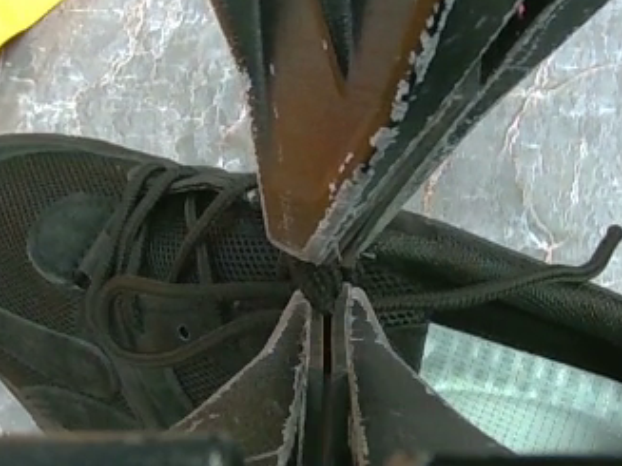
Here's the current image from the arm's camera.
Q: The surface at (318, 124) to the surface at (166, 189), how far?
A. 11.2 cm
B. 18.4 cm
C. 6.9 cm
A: A. 11.2 cm
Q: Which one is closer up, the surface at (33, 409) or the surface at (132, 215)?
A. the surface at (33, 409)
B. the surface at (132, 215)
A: B. the surface at (132, 215)
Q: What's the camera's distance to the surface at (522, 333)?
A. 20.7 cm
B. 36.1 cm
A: A. 20.7 cm
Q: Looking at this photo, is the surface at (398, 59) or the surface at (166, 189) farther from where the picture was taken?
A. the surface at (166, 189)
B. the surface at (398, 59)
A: A. the surface at (166, 189)
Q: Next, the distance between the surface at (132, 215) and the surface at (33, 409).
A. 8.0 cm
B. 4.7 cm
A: A. 8.0 cm
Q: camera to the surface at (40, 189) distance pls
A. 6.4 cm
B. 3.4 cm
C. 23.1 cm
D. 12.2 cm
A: C. 23.1 cm
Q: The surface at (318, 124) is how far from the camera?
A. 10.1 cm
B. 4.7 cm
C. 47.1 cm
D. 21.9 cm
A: A. 10.1 cm
